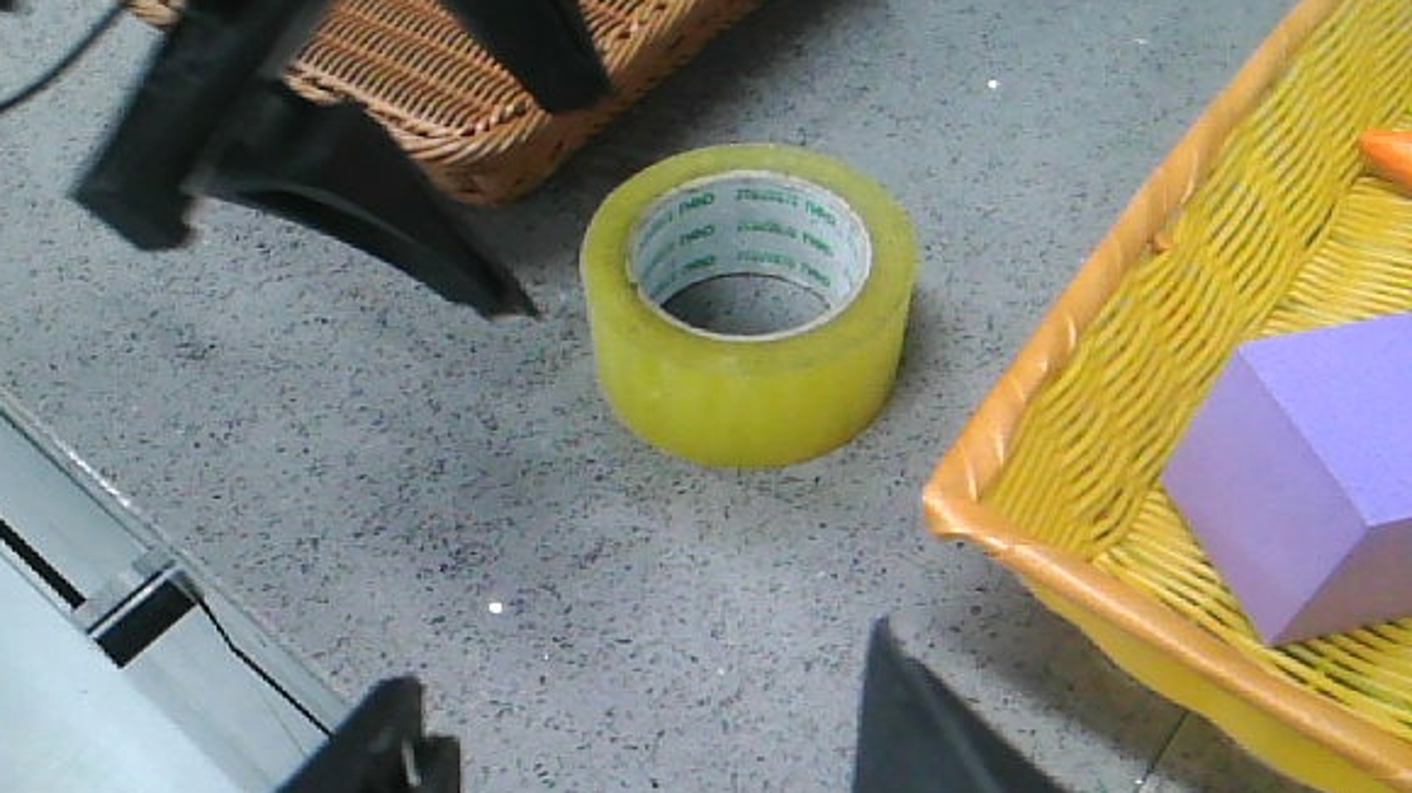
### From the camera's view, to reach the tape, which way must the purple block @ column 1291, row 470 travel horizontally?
left

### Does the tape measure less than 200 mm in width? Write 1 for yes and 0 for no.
1

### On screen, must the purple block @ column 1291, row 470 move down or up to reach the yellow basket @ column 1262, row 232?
up

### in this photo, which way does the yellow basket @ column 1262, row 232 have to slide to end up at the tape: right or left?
left

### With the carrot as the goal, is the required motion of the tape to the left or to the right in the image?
right

